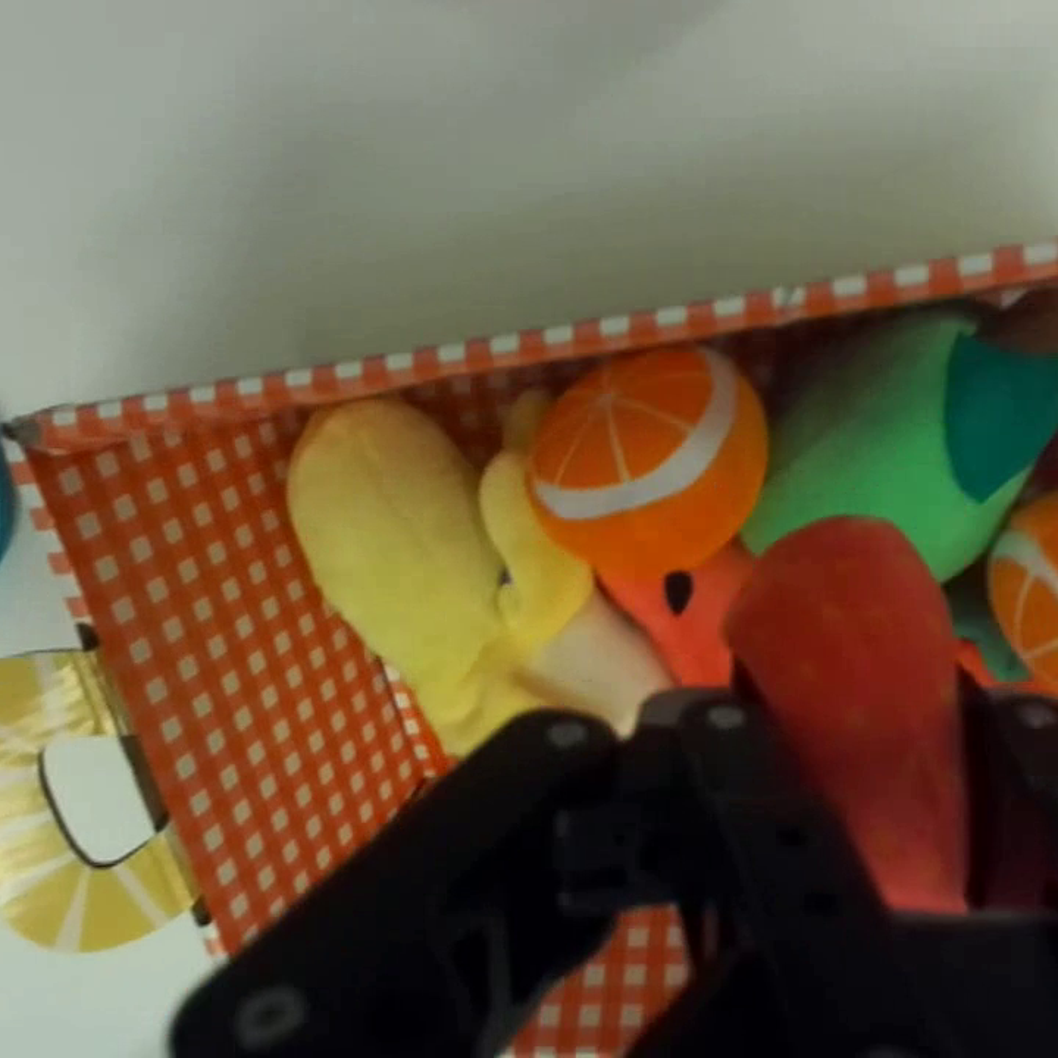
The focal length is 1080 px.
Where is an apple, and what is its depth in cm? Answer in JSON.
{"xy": [855, 653], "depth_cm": 14.4}
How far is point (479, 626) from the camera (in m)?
0.274
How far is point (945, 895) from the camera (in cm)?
12.8
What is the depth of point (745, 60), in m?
0.270
